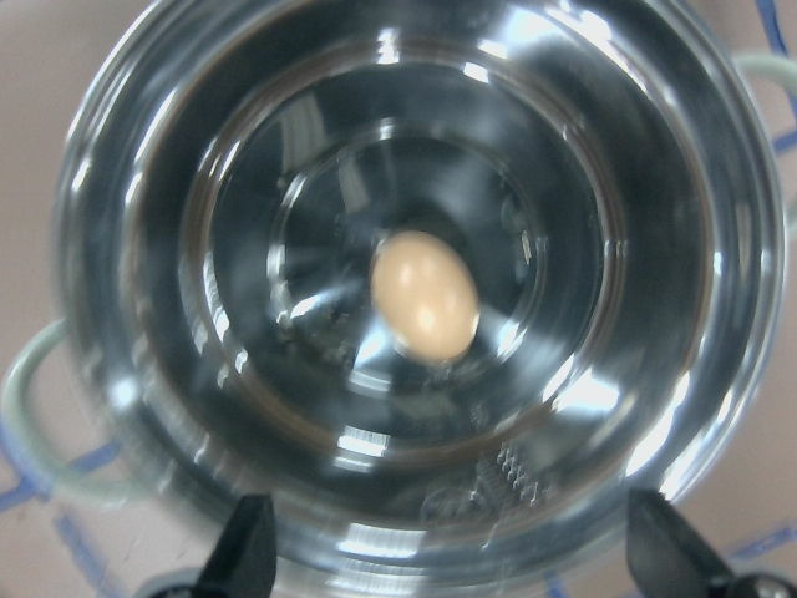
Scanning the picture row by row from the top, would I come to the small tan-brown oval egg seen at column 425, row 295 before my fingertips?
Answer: Yes
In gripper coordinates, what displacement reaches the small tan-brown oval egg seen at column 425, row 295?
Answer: Left 0.3 cm, up 5.0 cm and forward 8.6 cm
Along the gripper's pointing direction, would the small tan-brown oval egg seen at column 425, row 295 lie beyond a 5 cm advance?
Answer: Yes
